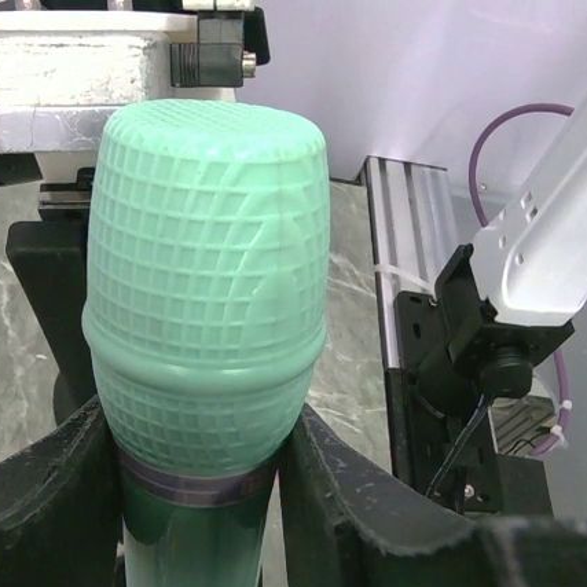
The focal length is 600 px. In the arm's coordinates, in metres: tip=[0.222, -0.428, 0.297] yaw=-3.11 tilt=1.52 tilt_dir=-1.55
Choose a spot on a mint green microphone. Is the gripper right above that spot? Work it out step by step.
Mint green microphone: at (206, 261)
Where the gripper would land: (208, 403)
Offset right in the picture ≈ -0.008 m
Offset up in the picture ≈ -0.016 m (measured in the arm's xy plane; from this camera angle, the point appears above the landing spot)
Picture right, in the arm's axes = (cos(yaw), sin(yaw)) = (cos(-3.11), sin(-3.11)) = (-1.000, -0.032)
Picture up, in the arm's axes = (-sin(yaw), cos(yaw)) = (0.032, -1.000)
Move = offset right × picture right + offset up × picture up = -0.008 × (-1.000, -0.032) + (-0.016) × (0.032, -1.000) = (0.007, 0.016) m
Target = tip + move = (0.222, -0.428) + (0.007, 0.016) = (0.229, -0.412) m
Length of the move = √(0.007² + 0.016²) = 0.017 m
Lined up (within 0.02 m)? 0.017 < 0.02, so yes
